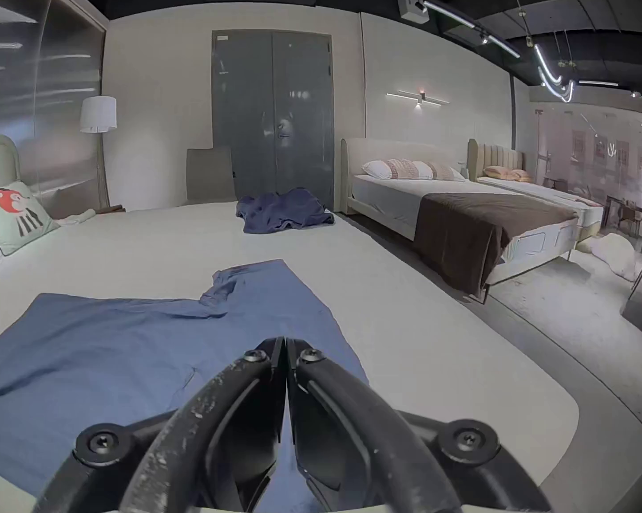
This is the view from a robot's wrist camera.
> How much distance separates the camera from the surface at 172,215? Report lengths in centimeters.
99.7 cm
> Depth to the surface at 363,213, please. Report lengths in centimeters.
268.1 cm
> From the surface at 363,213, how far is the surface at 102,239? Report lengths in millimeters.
2390 mm
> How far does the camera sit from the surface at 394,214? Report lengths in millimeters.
2112 mm
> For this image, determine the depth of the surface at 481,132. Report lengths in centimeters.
352.9 cm
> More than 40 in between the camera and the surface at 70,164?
yes
